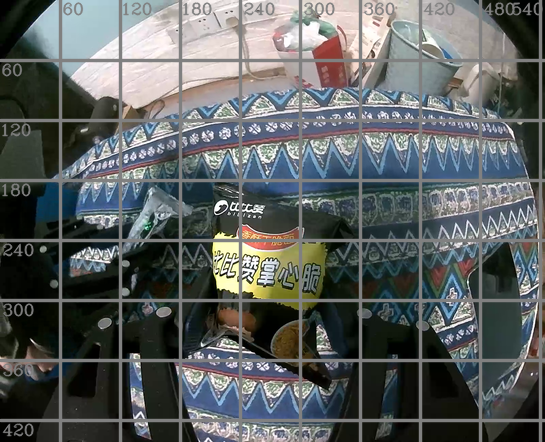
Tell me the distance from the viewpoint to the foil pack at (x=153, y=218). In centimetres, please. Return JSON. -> {"value_cm": 14.6}
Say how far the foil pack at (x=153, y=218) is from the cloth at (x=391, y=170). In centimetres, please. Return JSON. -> {"value_cm": 19.0}
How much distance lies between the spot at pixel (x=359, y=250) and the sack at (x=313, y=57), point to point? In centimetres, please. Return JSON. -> {"value_cm": 44.0}
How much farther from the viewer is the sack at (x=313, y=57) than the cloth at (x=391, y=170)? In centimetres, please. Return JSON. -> {"value_cm": 21.3}
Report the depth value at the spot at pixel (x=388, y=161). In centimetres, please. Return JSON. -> {"value_cm": 14.2}
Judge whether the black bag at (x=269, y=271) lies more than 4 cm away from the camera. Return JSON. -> {"value": true}
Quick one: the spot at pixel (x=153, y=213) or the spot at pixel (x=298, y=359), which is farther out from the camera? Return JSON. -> {"value": "spot at pixel (x=153, y=213)"}
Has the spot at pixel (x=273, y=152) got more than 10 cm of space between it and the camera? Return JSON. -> {"value": true}
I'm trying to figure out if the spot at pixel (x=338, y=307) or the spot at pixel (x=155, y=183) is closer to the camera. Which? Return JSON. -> {"value": "spot at pixel (x=338, y=307)"}
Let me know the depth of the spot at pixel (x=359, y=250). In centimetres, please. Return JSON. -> {"value_cm": 14.6}
